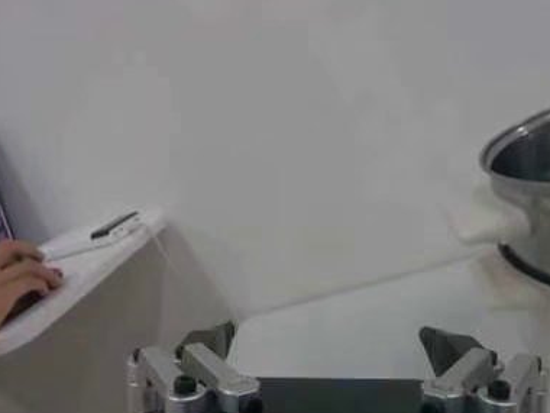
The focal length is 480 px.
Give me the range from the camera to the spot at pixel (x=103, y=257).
64.9 cm
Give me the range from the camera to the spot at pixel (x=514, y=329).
50.8 cm
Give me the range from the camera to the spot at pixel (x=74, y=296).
54.9 cm
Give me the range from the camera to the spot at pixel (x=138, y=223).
73.1 cm
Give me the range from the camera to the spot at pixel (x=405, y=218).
70.1 cm
